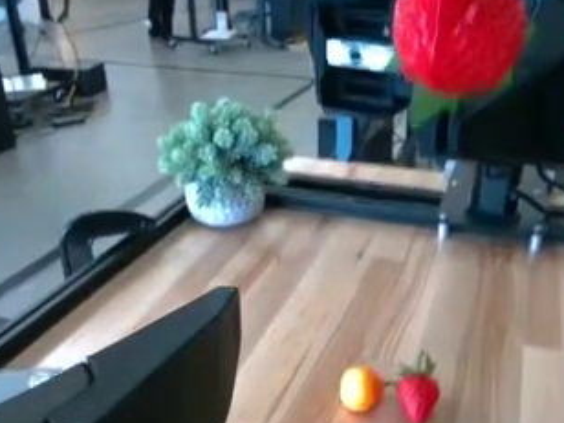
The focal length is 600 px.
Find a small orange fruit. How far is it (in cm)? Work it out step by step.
Pixel: (361, 385)
Opposite edges: (359, 412), (364, 367)
Span in pixels = √((364 − 359)² + (412 − 367)²) = 45 px
Actual span ≈ 3.3 cm
Depth = focal length × actual span ÷ span in pixels = 600 × 3.3 ÷ 45 = 44.0 cm
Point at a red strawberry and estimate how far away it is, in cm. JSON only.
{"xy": [418, 390], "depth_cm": 43.1}
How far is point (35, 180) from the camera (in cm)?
317.1
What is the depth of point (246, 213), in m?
0.701
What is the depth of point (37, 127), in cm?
396.2
